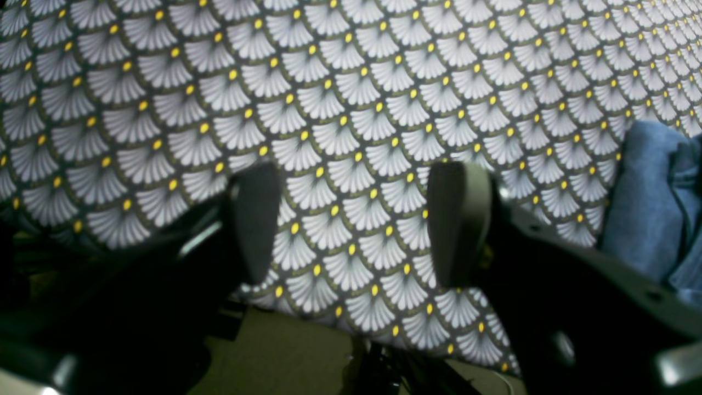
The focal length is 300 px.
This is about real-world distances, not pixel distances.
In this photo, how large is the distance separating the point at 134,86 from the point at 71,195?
0.075 meters

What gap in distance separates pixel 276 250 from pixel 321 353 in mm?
898

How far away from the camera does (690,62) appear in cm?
25.9

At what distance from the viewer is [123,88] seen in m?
0.183

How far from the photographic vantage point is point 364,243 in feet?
0.643

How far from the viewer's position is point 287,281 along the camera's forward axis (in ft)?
0.603

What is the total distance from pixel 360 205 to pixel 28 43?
22.9 centimetres

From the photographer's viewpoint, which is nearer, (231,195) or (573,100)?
(231,195)

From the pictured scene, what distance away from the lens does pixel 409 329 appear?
19.3 cm

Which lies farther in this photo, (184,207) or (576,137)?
(576,137)

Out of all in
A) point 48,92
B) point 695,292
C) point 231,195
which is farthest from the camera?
point 695,292

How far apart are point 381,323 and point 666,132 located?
0.850 feet

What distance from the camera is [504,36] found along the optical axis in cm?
23.3

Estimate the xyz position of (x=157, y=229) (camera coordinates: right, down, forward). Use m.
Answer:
(-0.117, 0.017, 0.174)

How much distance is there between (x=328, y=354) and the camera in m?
0.958

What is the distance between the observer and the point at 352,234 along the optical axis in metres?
0.196

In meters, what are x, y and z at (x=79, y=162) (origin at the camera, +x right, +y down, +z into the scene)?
(-0.163, -0.022, 0.173)
